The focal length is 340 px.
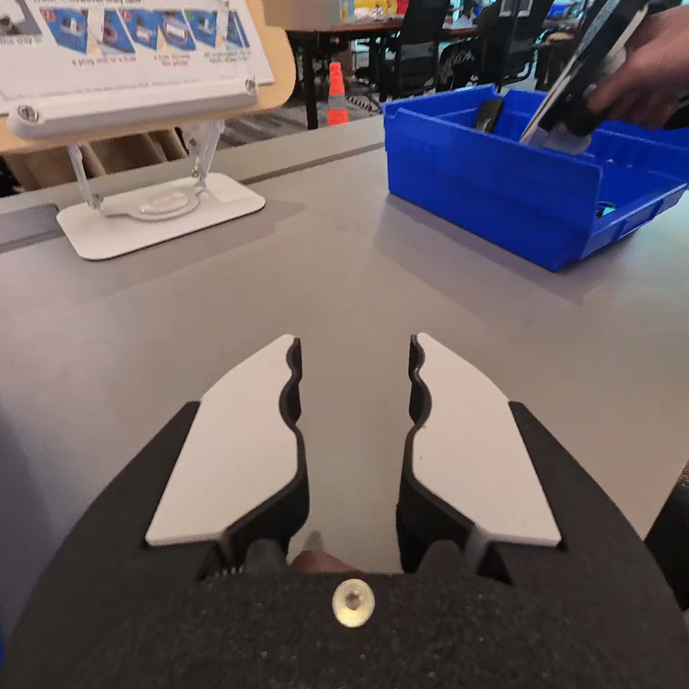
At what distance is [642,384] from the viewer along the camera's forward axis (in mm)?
241

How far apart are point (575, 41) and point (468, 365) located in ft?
9.603

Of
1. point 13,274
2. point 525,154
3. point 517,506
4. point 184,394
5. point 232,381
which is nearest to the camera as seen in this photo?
point 517,506

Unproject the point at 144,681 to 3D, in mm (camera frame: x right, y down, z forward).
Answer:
(-24, 41, 41)

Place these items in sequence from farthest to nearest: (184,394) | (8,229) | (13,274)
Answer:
(8,229) → (13,274) → (184,394)

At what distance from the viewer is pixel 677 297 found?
1.025 ft

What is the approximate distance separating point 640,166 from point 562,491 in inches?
20.09

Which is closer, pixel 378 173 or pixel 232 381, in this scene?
pixel 232 381

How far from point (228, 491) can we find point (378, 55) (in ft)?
11.194

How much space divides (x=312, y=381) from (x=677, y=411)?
0.253 m

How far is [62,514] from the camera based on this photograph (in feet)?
0.627

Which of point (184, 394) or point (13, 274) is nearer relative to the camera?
point (184, 394)

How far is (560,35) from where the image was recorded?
3.380m

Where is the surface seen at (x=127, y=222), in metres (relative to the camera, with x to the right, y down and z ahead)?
(-0.266, -0.148, 0.446)

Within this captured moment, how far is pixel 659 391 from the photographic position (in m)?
0.235

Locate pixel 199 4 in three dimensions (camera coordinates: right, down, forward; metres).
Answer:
(-0.138, -0.322, 0.355)

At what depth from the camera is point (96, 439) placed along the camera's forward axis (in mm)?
225

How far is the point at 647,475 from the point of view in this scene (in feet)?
0.630

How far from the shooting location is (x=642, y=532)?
170 millimetres

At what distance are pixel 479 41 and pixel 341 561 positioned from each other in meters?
3.997

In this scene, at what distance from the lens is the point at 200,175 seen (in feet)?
1.642

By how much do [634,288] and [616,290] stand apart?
2.0 centimetres

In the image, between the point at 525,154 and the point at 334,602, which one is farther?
the point at 525,154
